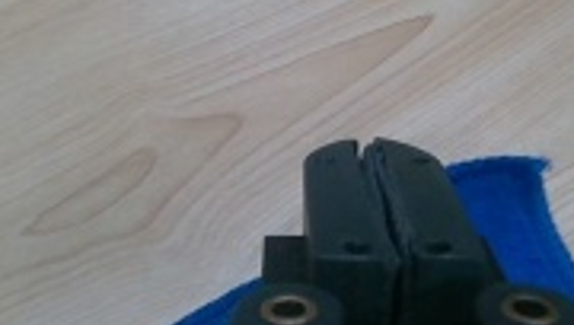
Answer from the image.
Next, the distance between the point at 521,304 and the point at 20,285. Measure in inches. -> That's roughly 4.7 in.
Is the point at 20,285 nearer to the camera than the point at 253,11, or the other way round? -> The point at 20,285, I think.
Tell me if the point at 521,304 is farther away than the point at 320,65. -> nope
Quick one: depth of the point at 46,81 (inches)? -> It's 7.3 in away.
How far off is the point at 298,151 from whoever took this picture (inches)? -> 7.3 in from the camera.
what depth is the point at 409,97 at
Measure in inches. -> About 7.9 in from the camera.
How much distance lies between the point at 253,11 and the point at 298,151, point to point (inches)? -> 1.9 in
How far do you reckon the point at 46,81 is from the point at 409,97 (inches)? -> roughly 4.0 in
